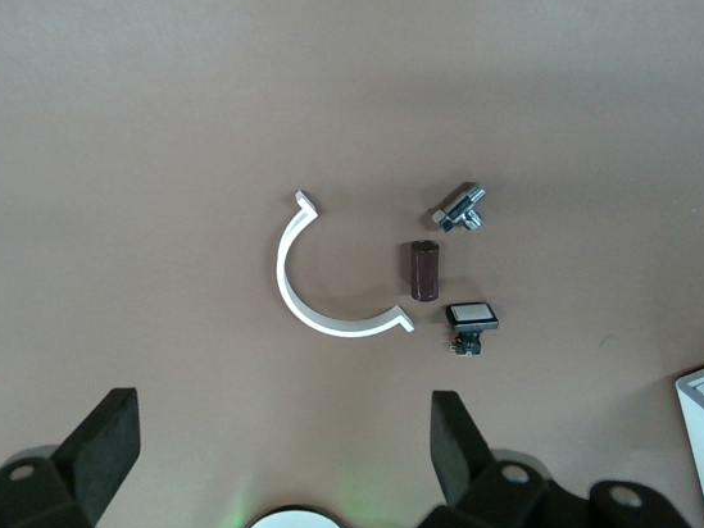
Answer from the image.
Query: Of the two upright gridlines in a rule-of-thirds overlay, which one, left or right, is more distant from the square-capped switch?
Result: left
Query: Rotating the picture 90 degrees counterclockwise, which would sit farther right, the metal bolt at column 463, row 209 or the square-capped switch?
Result: the square-capped switch
Query: Say the square-capped switch is blown rightward. Does it drift toward the middle or the edge of the image?
Result: the edge
Query: Which of the metal bolt at column 463, row 209 or the square-capped switch would a wiper moving downward from the image's top border reach sooner?
Result: the metal bolt
